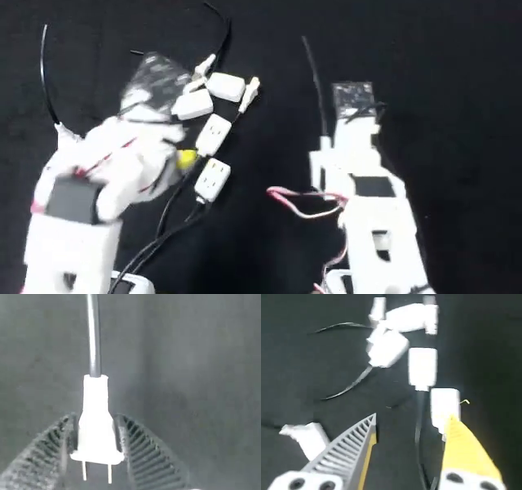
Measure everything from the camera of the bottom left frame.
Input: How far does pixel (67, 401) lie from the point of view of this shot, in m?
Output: approximately 0.162 metres
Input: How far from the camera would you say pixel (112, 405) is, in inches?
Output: approximately 6.5 inches
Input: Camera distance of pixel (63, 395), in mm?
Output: approximately 162 millimetres
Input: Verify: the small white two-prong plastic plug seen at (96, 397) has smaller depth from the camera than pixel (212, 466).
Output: yes
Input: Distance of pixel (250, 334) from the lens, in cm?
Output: approximately 17.4 centimetres
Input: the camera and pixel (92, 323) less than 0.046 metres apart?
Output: no
